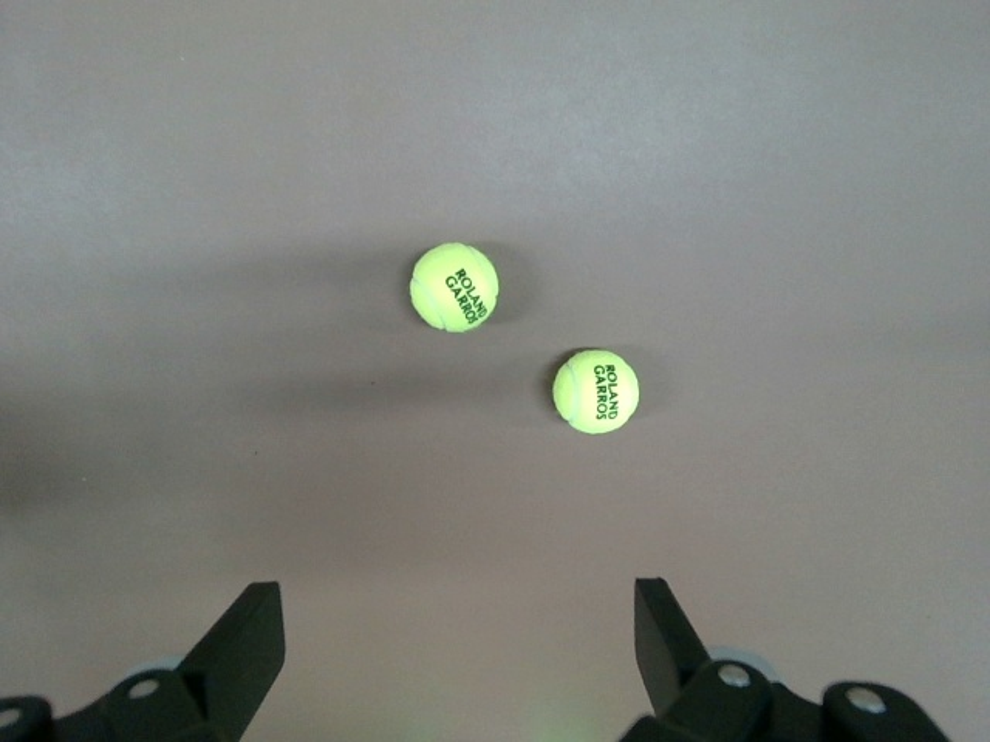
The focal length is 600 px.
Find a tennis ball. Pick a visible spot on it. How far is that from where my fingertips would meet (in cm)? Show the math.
Where the fingertips would meet: at (459, 591), depth: about 16.4 cm
Tennis ball: at (455, 282), depth: about 44.3 cm
Ahead = object depth - fingertip depth = 44.3 - 16.4 = 27.9 cm
Right of the fingertips: about -2.1 cm
Down from the fingertips: about -12.7 cm
Straight-line distance = sqrt(ahead^2 + right^2 + down^2) = sqrt(27.9^2 + (-2.1)^2 + (-12.7)^2) = 30.7 cm
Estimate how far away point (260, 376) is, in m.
0.525
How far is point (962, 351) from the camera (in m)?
0.521
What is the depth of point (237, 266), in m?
0.496
